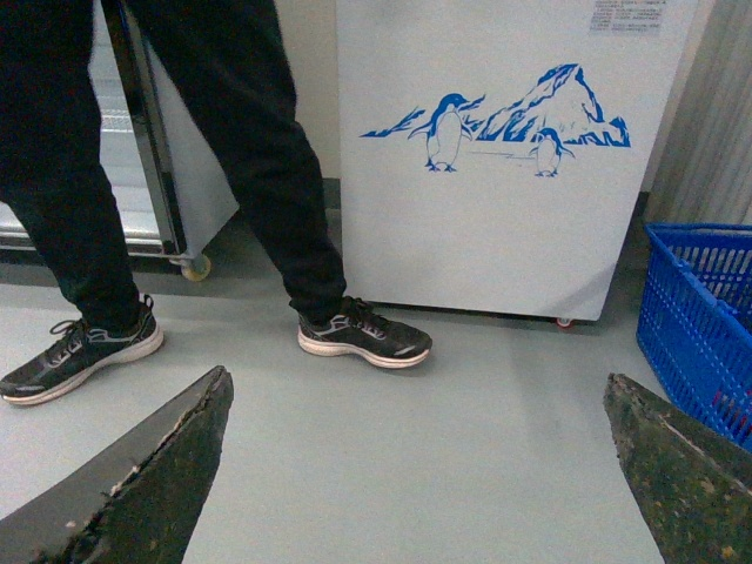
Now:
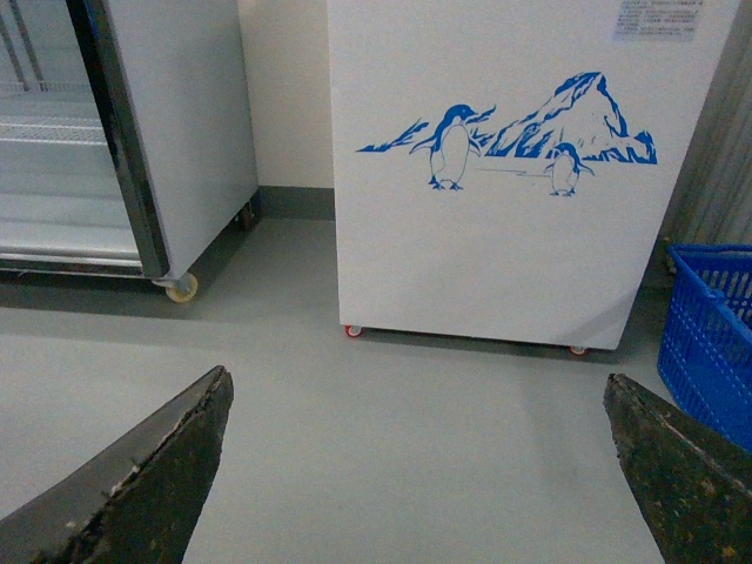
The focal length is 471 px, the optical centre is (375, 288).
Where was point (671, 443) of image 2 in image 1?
on the gripper
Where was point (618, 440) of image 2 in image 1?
on the gripper
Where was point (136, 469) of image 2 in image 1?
on the gripper
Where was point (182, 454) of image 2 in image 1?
on the gripper
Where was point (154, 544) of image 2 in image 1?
on the gripper
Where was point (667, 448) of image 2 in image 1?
on the gripper
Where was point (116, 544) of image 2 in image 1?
on the gripper
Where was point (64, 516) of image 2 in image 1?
on the gripper
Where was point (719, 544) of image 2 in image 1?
on the gripper
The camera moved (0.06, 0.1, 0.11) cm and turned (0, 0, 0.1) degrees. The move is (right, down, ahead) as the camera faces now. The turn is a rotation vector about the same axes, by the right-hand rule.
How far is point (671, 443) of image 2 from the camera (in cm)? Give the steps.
Match in image 1: it moves with the camera, so can't triangulate
Depth by eye ~ 7.9 cm
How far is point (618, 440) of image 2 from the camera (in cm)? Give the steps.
Match in image 1: it moves with the camera, so can't triangulate
Depth by eye ~ 9.5 cm
